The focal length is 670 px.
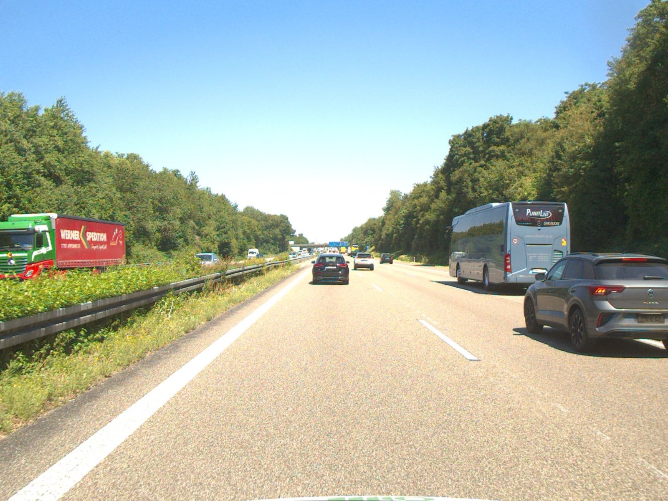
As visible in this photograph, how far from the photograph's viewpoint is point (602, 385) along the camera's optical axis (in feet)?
26.4

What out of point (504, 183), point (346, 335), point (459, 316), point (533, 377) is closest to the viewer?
point (533, 377)

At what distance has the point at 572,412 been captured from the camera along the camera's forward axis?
6494 millimetres

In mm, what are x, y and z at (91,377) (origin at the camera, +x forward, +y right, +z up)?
(7627, -2721, -1358)

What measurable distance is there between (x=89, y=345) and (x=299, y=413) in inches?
186

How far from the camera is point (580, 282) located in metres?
11.1

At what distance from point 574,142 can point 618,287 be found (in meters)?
37.6

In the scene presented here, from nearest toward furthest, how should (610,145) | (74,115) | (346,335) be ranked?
(346,335) → (610,145) → (74,115)

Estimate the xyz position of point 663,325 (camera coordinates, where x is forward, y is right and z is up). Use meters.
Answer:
(8.82, 4.34, -0.94)

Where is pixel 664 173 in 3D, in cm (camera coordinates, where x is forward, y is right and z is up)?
(3620, 1793, 395)

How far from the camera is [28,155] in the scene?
67.2 metres

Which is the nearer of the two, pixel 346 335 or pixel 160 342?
pixel 160 342

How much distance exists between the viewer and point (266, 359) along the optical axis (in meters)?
9.74

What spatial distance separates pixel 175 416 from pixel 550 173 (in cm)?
5467

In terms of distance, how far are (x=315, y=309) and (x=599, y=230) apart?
30636 mm

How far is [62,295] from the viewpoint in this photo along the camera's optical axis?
354 inches

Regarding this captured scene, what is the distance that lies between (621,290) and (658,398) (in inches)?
104

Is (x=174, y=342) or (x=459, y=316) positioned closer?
(x=174, y=342)

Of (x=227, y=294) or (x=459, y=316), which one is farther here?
(x=227, y=294)

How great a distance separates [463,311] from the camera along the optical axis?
18.0 metres

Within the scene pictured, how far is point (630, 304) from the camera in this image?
919 cm

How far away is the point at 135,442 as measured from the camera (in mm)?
5486

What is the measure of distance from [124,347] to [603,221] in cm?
3813
